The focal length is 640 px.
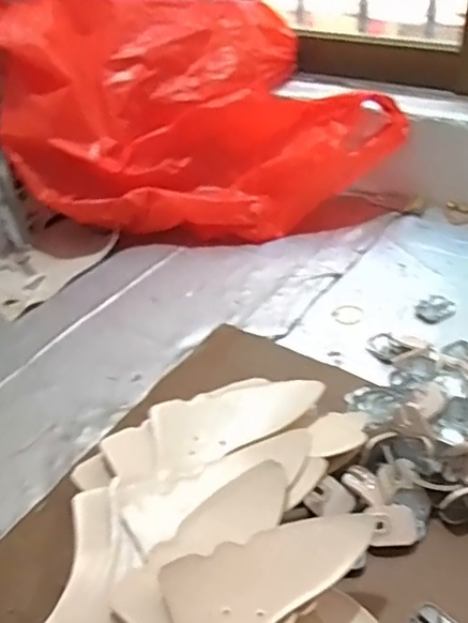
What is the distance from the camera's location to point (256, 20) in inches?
35.73

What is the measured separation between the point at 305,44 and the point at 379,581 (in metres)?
0.77

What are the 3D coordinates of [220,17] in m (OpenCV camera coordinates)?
(-0.015, -0.378, 0.907)

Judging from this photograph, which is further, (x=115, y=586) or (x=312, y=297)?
(x=312, y=297)

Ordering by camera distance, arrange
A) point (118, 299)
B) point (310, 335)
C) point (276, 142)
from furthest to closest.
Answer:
point (276, 142) > point (118, 299) > point (310, 335)

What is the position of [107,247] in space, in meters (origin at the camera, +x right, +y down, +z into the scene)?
(-0.159, -0.077, 0.853)

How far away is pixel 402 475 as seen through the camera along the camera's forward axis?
1.590 feet

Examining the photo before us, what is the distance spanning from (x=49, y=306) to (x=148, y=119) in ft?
0.93

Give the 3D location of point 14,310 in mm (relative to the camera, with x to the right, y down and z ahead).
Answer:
(-250, 3, 766)

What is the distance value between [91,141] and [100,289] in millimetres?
179

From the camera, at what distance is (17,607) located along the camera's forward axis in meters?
0.46

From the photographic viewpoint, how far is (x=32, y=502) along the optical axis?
1.761ft

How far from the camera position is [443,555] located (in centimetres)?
44.6

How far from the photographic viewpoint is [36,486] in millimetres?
552

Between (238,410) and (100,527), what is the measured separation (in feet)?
0.48

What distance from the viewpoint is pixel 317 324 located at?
0.69 meters

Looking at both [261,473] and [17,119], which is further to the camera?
[17,119]

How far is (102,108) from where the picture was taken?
0.84 meters

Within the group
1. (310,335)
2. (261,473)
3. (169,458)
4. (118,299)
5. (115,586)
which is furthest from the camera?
(118,299)

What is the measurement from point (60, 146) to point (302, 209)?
299mm

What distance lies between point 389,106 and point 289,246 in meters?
0.20

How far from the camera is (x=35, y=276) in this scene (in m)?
0.82
